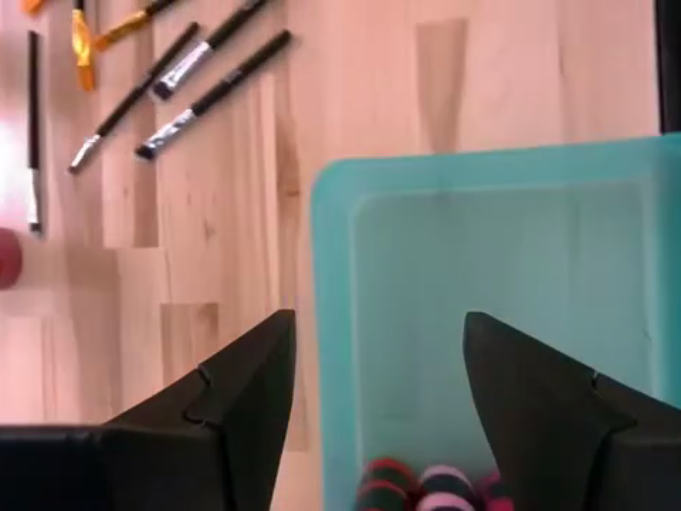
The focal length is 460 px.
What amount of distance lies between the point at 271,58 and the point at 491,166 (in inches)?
6.32

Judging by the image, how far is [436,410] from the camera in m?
0.283

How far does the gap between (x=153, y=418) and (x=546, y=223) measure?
261mm

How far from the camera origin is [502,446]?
3.37 inches

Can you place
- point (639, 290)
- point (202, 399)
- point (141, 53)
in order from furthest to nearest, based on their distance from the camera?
point (141, 53)
point (639, 290)
point (202, 399)

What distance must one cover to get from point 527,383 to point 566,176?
231 mm

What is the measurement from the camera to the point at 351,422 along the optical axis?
0.961 ft

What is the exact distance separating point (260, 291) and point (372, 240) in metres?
0.082

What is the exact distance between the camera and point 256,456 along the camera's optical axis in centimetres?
7.6

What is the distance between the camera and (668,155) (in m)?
0.208

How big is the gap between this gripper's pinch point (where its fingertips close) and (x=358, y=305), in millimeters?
184

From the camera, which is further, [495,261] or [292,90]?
[292,90]

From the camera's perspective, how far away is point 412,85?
289mm

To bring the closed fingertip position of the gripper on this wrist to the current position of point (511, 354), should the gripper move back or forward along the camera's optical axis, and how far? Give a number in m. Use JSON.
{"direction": "back", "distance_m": 0.028}

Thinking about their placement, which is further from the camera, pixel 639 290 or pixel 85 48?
pixel 85 48

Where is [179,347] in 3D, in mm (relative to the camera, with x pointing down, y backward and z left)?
(64, -317, 112)

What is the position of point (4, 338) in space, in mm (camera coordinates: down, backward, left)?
(64, -345, 257)

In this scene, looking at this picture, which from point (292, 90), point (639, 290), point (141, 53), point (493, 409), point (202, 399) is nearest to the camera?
point (202, 399)

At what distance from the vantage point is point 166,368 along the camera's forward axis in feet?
1.045

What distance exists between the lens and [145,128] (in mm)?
325

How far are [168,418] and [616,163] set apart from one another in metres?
0.267

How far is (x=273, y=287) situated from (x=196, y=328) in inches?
2.47

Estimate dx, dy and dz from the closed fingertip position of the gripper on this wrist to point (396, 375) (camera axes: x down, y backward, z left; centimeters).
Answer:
(5.5, -17.8, -2.6)

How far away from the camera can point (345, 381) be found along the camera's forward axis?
0.294 metres

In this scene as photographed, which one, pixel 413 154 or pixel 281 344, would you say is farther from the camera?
pixel 413 154

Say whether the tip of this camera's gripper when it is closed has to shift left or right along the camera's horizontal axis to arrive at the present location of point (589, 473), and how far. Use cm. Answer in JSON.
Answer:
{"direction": "right", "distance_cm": 2.4}

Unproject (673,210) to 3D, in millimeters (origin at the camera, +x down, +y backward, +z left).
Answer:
(-25, -256, -186)
